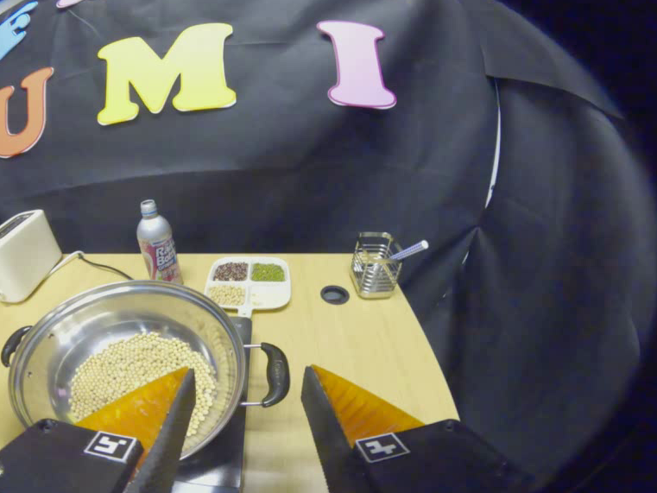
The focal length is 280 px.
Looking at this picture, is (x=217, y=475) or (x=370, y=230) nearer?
(x=217, y=475)

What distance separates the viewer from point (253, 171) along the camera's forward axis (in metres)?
0.599

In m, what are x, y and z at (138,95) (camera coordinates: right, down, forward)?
(-0.397, -0.423, 0.443)

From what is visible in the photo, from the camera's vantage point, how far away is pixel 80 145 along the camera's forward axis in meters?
0.440

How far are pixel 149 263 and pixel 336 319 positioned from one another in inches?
13.31

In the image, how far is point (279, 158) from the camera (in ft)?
1.951

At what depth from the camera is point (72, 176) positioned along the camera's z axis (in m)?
0.467

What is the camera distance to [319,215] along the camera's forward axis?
27.03 inches

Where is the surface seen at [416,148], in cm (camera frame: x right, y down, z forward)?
(23.2, -26.9, 62.2)

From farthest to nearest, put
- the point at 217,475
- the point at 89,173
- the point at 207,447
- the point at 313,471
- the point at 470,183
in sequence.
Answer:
the point at 470,183, the point at 89,173, the point at 313,471, the point at 207,447, the point at 217,475

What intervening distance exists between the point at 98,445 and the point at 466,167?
2.674 feet

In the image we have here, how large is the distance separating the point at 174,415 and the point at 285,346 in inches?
12.31

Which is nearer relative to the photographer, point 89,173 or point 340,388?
point 340,388

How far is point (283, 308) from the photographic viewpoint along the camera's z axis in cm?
44.9

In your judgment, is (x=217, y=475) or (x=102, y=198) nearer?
(x=217, y=475)

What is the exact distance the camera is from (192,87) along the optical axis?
47.2 centimetres

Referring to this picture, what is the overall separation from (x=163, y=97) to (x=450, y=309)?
105.4 centimetres

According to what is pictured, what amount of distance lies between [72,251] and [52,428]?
85.3 cm

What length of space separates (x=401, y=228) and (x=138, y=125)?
71.7cm

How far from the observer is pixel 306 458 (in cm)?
22.6

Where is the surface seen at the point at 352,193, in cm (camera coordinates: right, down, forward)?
(6.3, -14.4, 66.8)

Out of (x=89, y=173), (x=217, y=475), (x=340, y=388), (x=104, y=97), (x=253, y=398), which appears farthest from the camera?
(x=89, y=173)

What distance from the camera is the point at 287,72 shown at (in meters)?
0.500
